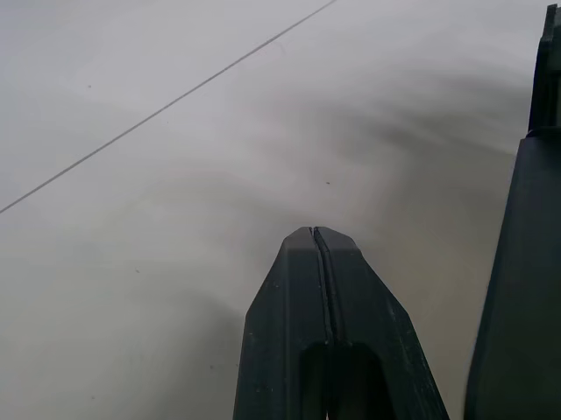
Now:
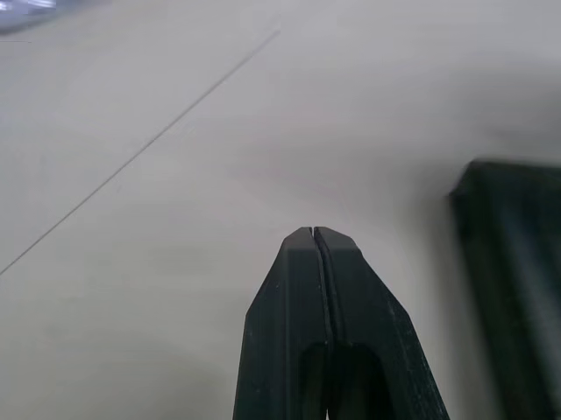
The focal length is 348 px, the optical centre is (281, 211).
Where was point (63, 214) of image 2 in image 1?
[109, 144]
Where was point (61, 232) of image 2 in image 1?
[106, 161]
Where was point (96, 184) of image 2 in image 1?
[145, 117]
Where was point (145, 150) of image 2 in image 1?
[198, 90]
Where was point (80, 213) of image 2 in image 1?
[127, 144]
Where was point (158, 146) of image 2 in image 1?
[213, 87]
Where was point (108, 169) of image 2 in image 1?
[158, 104]
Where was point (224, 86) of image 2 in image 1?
[284, 35]
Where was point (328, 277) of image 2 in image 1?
on the gripper
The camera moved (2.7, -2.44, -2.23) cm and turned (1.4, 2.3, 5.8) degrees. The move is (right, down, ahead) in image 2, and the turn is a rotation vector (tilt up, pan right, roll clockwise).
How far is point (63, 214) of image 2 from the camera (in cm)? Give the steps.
Same point in image 1: (109, 144)
Lens distortion: small
Corrected for the turn = (109, 144) rotated by (-1.4, -2.3, -5.8) degrees = (86, 170)
Disparity in y = 170 - 214 = -44 px
Pixels from centre = 170 - 211 = -41 px
Depth = (focal length · move down - pixels from centre · move ahead) / disparity = (348 · (-2.44) - (-41) · (-2.23)) / (-44) = (-849.12 - 91.43) / (-44) = -940.55 / (-44) = 21.4 cm
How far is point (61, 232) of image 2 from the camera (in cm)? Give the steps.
Same point in image 1: (106, 161)
Lens distortion: small
Corrected for the turn = (106, 161) rotated by (-1.4, -2.3, -5.8) degrees = (85, 188)
Disparity in y = 188 - 232 = -44 px
Pixels from centre = 188 - 211 = -23 px
Depth = (focal length · move down - pixels from centre · move ahead) / disparity = (348 · (-2.44) - (-23) · (-2.23)) / (-44) = (-849.12 - 51.29) / (-44) = -900.41 / (-44) = 20.5 cm
